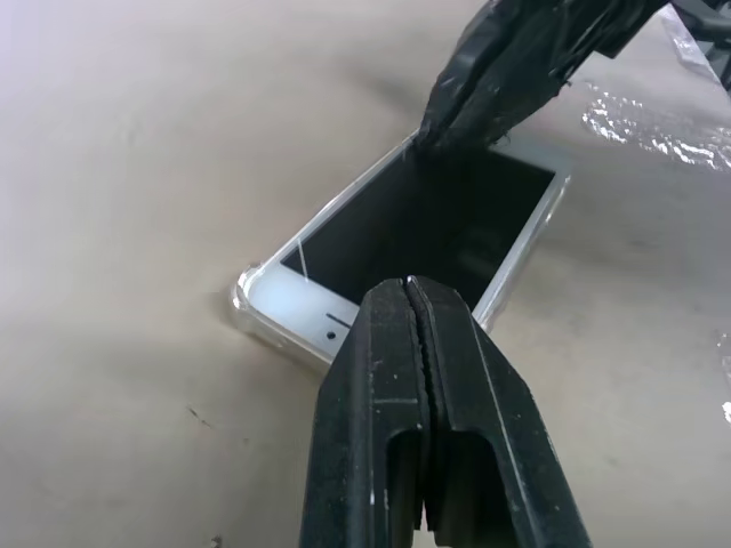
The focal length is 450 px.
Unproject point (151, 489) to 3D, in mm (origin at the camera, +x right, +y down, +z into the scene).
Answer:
(-41, 41, 86)

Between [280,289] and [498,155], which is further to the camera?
[498,155]

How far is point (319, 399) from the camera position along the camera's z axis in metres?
0.07

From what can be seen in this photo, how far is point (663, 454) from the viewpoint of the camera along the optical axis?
0.352ft

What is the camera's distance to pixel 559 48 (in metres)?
0.13

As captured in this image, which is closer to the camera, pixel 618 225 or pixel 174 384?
pixel 174 384

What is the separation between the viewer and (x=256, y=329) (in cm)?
11.4

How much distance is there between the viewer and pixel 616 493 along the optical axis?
0.326 feet

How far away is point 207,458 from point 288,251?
0.06 metres

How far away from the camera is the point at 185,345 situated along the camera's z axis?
0.11 m

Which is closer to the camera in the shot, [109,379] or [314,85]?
[109,379]

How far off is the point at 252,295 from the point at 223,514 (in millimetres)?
51

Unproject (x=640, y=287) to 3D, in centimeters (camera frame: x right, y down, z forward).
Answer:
(8.7, 0.4, 14.2)

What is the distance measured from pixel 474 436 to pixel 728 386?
11.1cm

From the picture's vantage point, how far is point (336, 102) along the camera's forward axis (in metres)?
0.17

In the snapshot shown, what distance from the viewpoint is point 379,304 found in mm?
87

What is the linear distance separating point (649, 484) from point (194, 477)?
10.0 cm

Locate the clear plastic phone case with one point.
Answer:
(241, 299)
